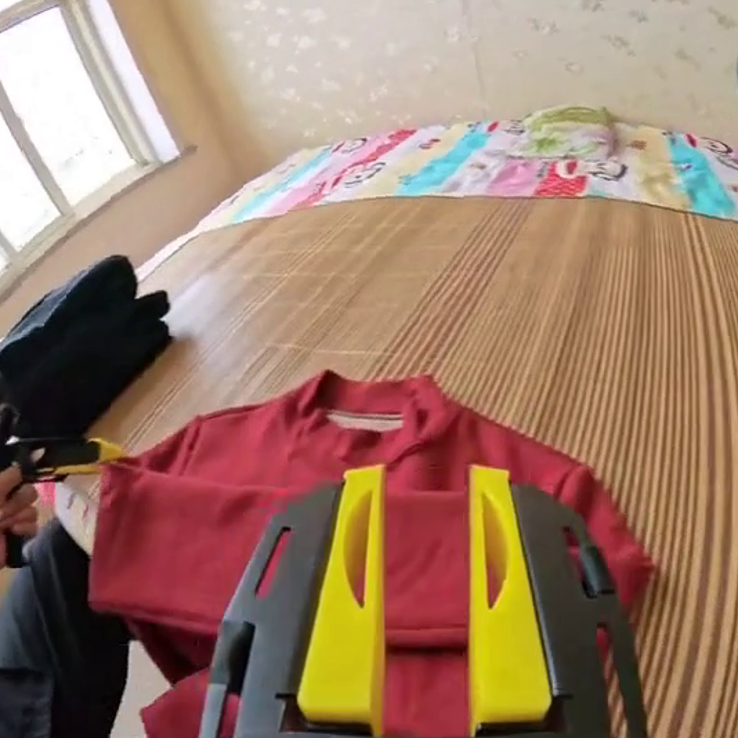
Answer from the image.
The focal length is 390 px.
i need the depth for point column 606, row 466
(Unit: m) The depth is 0.281 meters.
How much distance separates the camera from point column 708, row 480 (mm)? About 236 millimeters.
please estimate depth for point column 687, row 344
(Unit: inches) That's 13.7 inches.
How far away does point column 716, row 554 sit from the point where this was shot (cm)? 19.1 centimeters from the camera.
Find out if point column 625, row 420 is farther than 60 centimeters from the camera nope
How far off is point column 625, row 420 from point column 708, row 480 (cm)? It comes to 9.5 centimeters.
